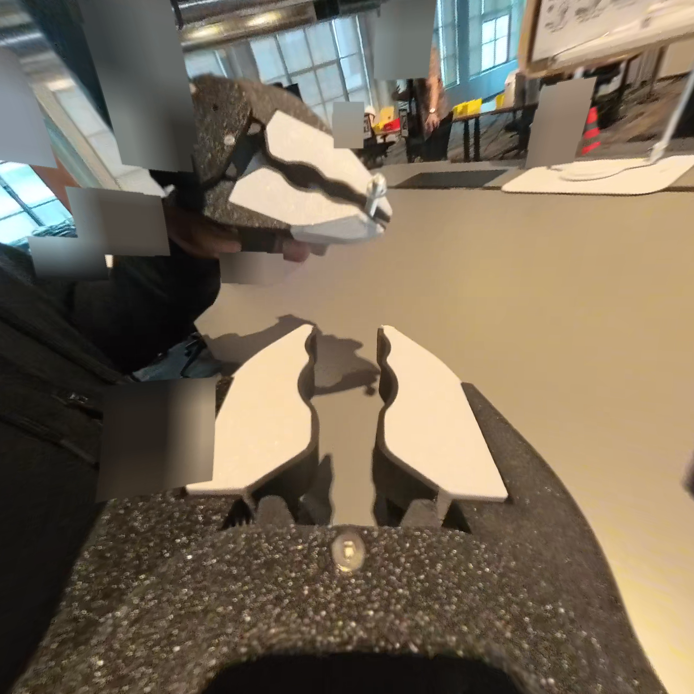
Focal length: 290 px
the point at column 318, row 376 observed depth	30.3 centimetres
the point at column 426, row 157 depth (from camera)	311.9 centimetres
Euclidean distance the point at column 688, row 615 to the point at column 662, row 465	7.2 centimetres
the point at column 105, row 175 depth	494.5 centimetres
point-to-point distance the point at column 318, row 376–the point at column 37, row 11	26.3 centimetres
